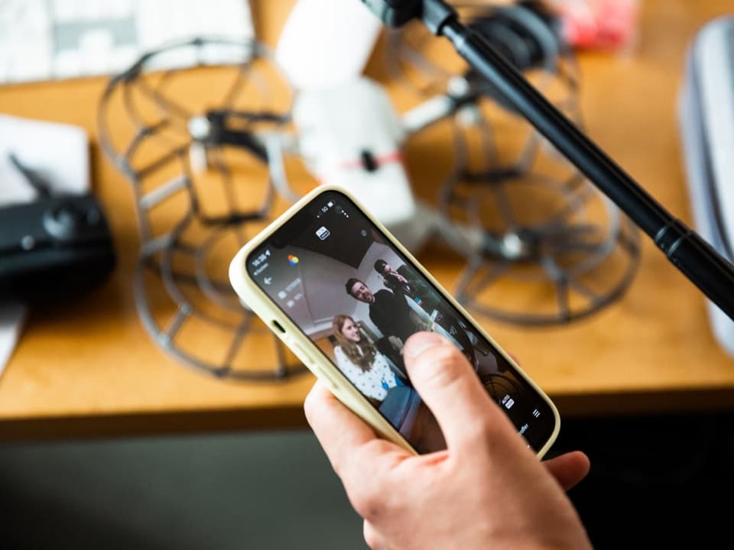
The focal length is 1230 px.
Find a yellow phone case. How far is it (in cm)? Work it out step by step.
Location: (316, 354)
Edge pixels: (236, 256), (544, 453)
Size in the image = √((544 − 236)² + (453 − 256)²) = 366 px
Real size ≈ 15.3 cm
Distance = focal length × real size / size in the image = 1230 × 15.3 / 366 = 51.4 cm
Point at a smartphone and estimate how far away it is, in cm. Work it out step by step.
Location: (371, 320)
Edge pixels: (261, 233), (544, 453)
Size in the image = √((544 − 261)² + (453 − 233)²) = 358 px
Real size ≈ 15.5 cm
Distance = focal length × real size / size in the image = 1230 × 15.5 / 358 = 53.3 cm
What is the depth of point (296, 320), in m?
0.519
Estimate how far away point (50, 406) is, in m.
0.674
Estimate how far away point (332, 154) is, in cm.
71.1
